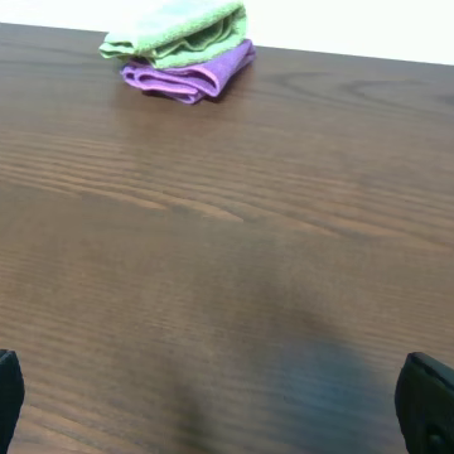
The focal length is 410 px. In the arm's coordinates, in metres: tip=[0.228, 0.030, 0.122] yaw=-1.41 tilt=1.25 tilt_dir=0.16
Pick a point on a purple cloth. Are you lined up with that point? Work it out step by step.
Purple cloth: pixel (187, 82)
Spot straight below the gripper: below the picture
Offset right in the picture ≈ -0.021 m
Offset up in the picture ≈ 0.371 m
Picture right, in the arm's axes = (cos(yaw), sin(yaw)) = (cos(-1.41), sin(-1.41)) = (0.160, -0.987)
Picture up, in the arm's axes = (-sin(yaw), cos(yaw)) = (0.987, 0.160)
Move = offset right · picture right + offset up · picture up = -0.021 · (0.160, -0.987) + 0.371 · (0.987, 0.160) = (0.363, 0.080) m
New position = tip + move = (0.228, 0.030) + (0.363, 0.080) = (0.591, 0.110) m
Length of the move = √(0.363² + 0.080²) = 0.372 m
Lined up (within 0.02 m)? 0.372 ≥ 0.02, so no
